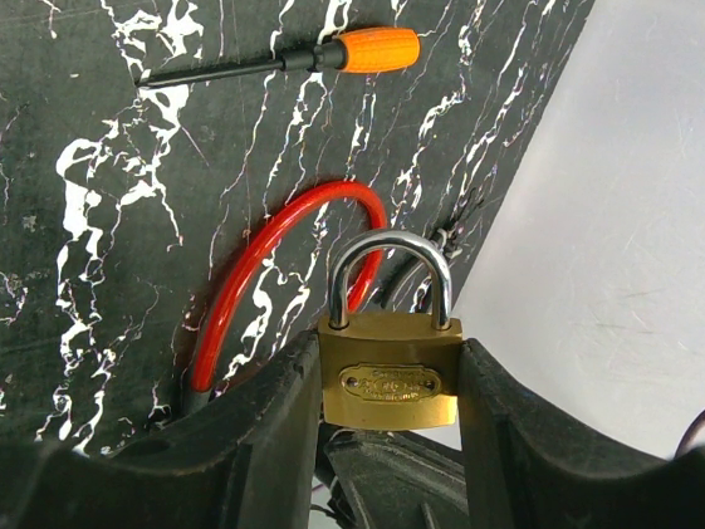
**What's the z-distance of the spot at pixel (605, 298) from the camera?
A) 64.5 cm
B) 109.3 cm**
A

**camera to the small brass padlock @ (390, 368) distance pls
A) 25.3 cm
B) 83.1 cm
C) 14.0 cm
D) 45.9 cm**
C

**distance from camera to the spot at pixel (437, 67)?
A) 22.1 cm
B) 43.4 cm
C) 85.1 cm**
B

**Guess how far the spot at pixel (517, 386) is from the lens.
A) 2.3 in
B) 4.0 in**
B

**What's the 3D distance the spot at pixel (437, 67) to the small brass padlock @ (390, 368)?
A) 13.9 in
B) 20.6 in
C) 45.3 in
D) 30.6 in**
A

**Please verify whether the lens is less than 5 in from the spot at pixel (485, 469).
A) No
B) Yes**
B

